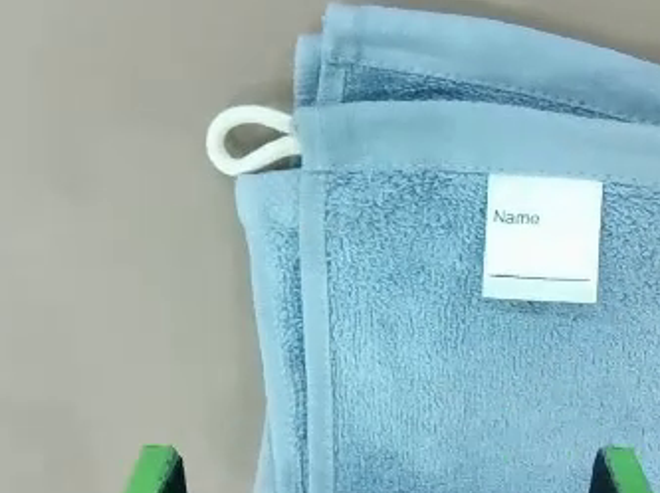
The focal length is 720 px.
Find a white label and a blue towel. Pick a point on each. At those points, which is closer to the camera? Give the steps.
White label: pixel (540, 218), depth ≈ 19.3 cm
Blue towel: pixel (439, 420), depth ≈ 21.9 cm
Depths: 19.3 < 21.9
Answer: white label
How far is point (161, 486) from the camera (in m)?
0.117
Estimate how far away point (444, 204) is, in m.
0.198
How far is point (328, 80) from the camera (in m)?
0.199
